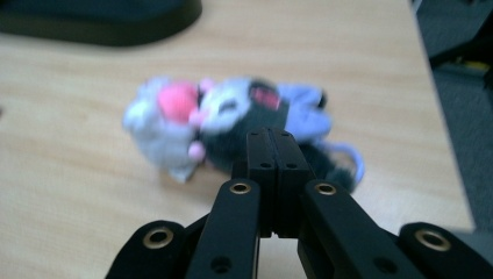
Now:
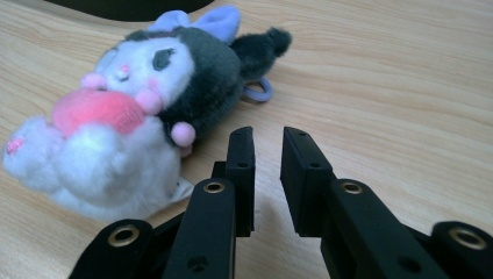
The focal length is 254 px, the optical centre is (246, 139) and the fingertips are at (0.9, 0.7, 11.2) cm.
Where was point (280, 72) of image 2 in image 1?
[248, 65]
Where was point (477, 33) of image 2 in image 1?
[391, 21]
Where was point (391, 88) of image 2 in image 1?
[328, 64]
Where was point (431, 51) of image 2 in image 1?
[358, 36]
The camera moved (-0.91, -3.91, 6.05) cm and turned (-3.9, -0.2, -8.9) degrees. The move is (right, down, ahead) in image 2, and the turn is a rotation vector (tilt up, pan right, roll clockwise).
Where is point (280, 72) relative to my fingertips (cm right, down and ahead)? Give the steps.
In image 1: (248, 65)
Lens distortion: small
Without the rotation = (248, 65) rotated by (3.9, 0.2, 8.9) degrees = (262, 47)
Parallax in y = 47 - 72 = -25 px
Pixels from centre = 47 - 139 = -92 px
Depth = (focal length × move down - pixels from centre × move ahead) / parallax = (254 × (-3.91) - (-92) × 6.05) / (-25) = (-993.14 - (-556.6)) / (-25) = -436.54 / (-25) = 17.5 cm
Right of the camera = (x - centre x) × depth / focal length = (280 - 246) × 17.5 / 254 = 2.3 cm
Down from the camera = (y - centre y) × depth / focal length = (72 - 139) × 17.5 / 254 = -4.6 cm
From the fingertips = (right, down, depth) - fingertips = (2.3, -4.6, 17.5) - (0.9, 0.7, 11.2) = (1.4, -5.3, 6.3) cm
Between the fingers? no
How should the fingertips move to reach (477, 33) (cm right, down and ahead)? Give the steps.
In image 1: (391, 21)
Lens distortion: small
Without the rotation = (391, 21) rotated by (3.9, 0.2, 8.9) degrees = (415, 24)
Parallax in x = 415 - 477 = -62 px
Pixels from centre = 415 - 246 = 169 px
Depth = (focal length × move right - pixels from centre × move ahead) / parallax = (254 × (-0.91) - 169 × 6.05) / (-62) = (-231.14 - 1022.45) / (-62) = -1253.59 / (-62) = 20.2 cm
Right of the camera ≈ 18.6 cm
Down from the camera ≈ -8.5 cm
From the fingertips = (right, down, depth) - fingertips = (18.6, -8.5, 20.2) - (0.9, 0.7, 11.2) = (17.7, -9.2, 9.0) cm
Between the fingers? no
